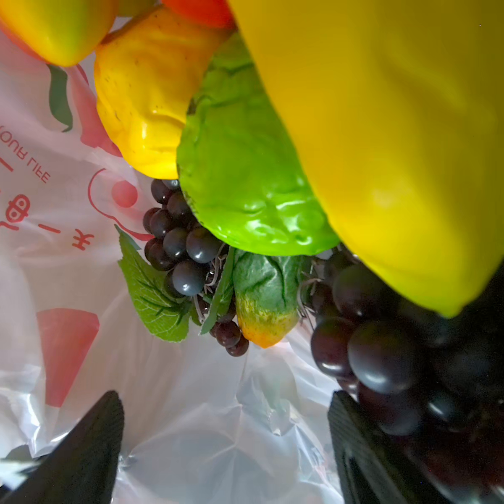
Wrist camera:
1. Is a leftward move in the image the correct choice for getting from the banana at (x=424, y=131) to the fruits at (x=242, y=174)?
Yes
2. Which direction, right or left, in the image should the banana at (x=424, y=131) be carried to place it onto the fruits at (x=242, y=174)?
Left
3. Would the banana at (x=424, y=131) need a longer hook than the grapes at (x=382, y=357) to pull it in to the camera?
No
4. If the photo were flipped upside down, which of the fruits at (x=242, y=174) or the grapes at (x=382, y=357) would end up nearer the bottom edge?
The fruits
